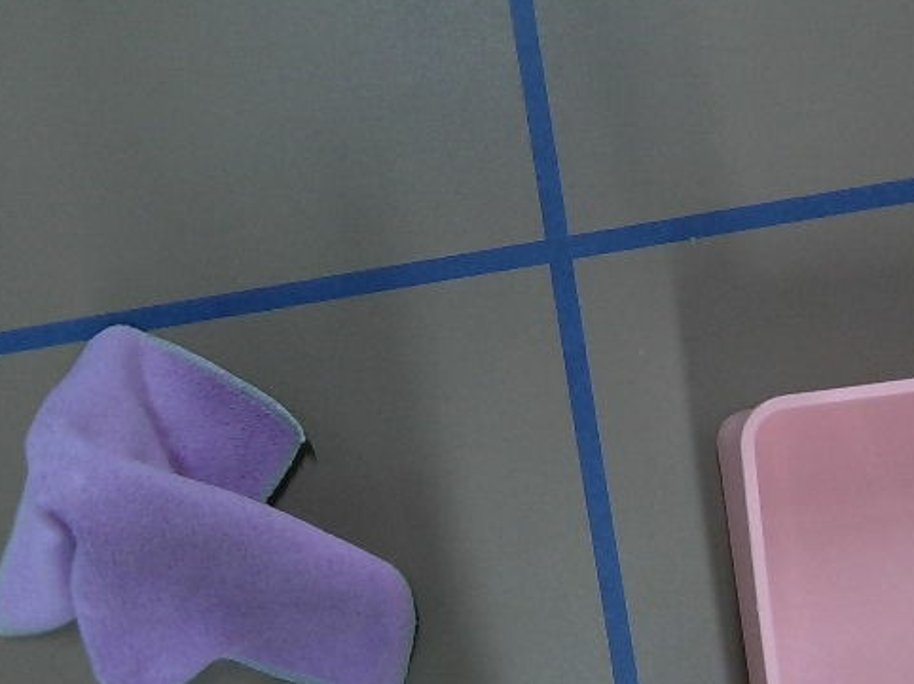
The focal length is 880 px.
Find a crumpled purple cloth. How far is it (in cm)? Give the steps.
Location: (175, 550)
Edge pixels: (24, 490), (400, 573)
Size in the image = sqrt((400 - 24)^2 + (573 - 490)^2) = 385 px
Real size: about 14.5 cm
Depth = focal length * real size / size in the image = 880 * 14.5 / 385 = 33.1 cm
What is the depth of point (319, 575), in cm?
34.9
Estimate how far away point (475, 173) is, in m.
0.374
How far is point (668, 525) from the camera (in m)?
0.375
